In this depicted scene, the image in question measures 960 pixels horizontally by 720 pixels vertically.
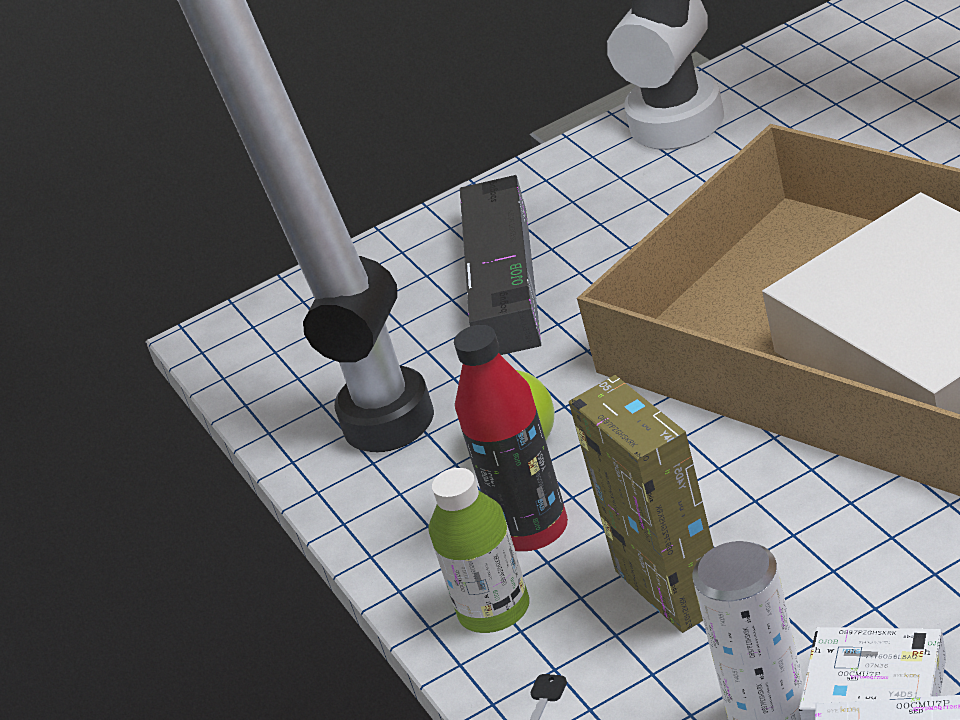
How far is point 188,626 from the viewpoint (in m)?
3.228

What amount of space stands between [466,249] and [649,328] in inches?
9.89

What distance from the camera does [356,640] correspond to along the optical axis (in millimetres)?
3124

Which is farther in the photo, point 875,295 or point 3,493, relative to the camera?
point 3,493

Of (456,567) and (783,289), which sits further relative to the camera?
(783,289)

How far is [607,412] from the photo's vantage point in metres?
1.569

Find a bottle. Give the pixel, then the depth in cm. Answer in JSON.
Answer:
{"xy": [476, 554], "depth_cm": 162.1}

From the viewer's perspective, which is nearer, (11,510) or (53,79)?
(11,510)

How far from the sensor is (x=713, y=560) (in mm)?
1469

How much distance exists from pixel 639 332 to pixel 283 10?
2.953m

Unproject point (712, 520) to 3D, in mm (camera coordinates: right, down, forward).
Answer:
(168, 116, 1702)

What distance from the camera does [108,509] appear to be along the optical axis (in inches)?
137.08

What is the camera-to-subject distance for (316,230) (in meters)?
1.751

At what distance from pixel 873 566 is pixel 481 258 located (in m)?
0.494

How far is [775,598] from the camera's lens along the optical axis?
145.7cm

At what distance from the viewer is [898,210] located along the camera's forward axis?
72.42 inches

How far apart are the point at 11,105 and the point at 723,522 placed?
3.151 metres

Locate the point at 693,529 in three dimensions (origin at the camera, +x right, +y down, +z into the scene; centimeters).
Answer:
(14.3, 11.4, 157.8)
